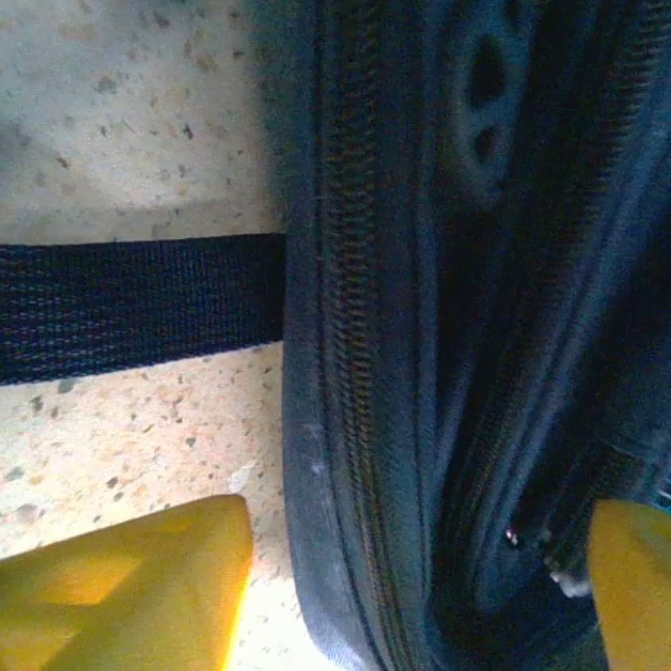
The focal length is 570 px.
From where the picture was taken, the black strap at column 34, row 312 is about 9.7 centimetres away.
In this image, the black strap at column 34, row 312 sits on the gripper's left.
The horizontal offset in the image from the tool tip to the zipper track at column 350, row 80 is 0.8 centimetres left.
Per the wrist feed, pointing the jaws at the zipper track at column 350, row 80 needs a move up.
